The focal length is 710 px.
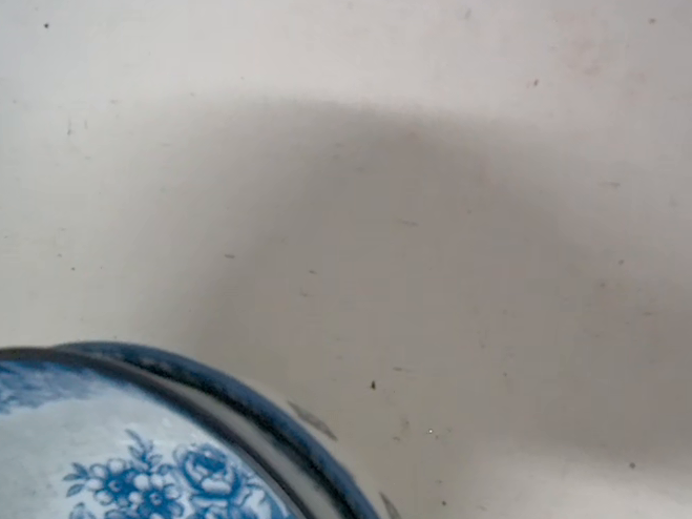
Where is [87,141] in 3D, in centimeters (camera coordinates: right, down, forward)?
(-6.3, -2.6, 18.6)

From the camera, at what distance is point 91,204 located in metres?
0.186

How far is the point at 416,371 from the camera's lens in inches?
6.19

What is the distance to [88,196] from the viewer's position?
186 mm

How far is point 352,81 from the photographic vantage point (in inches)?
6.40

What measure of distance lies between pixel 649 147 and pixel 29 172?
5.90 inches

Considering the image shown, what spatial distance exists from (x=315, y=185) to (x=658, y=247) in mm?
75

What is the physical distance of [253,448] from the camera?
94 mm

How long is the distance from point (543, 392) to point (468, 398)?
0.053 feet

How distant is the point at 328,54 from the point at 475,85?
3.4 cm

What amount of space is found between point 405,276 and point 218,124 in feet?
0.183

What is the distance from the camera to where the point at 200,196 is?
0.175 m

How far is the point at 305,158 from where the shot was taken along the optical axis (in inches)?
6.55

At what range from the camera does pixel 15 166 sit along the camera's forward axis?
0.635ft

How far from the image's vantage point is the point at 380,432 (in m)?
0.160

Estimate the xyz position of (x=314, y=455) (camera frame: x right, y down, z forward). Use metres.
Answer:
(-0.004, 0.028, 0.103)

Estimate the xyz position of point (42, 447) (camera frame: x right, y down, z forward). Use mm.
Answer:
(-56, 33, 132)

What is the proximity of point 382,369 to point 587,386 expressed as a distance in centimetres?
4.5
